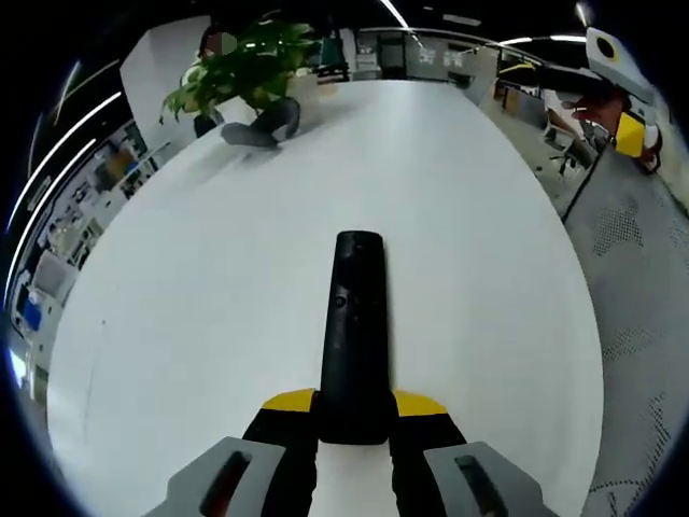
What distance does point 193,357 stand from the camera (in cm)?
14.9

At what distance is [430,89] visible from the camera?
0.642 meters

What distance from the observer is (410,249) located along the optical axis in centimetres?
18.8

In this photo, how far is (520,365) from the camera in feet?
0.395

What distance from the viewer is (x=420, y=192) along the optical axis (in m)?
0.233

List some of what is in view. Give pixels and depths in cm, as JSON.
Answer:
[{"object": "black remote control", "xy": [353, 333], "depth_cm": 12.3}]

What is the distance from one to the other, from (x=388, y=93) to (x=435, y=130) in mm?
433

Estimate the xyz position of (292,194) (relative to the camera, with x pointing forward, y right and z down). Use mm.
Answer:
(255, -76, -97)

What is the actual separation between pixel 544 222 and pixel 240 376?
33.6 centimetres

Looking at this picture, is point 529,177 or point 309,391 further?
point 529,177

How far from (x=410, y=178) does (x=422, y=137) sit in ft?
0.488

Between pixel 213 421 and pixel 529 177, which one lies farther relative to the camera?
pixel 529 177

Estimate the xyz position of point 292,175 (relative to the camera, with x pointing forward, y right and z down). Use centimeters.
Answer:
(28.4, -8.7, -13.8)

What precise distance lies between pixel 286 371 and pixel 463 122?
21.73 inches

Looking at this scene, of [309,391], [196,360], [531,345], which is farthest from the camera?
[196,360]

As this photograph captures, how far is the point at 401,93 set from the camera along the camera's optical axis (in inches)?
23.18

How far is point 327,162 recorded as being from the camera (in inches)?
11.56

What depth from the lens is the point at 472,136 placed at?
1.087 ft
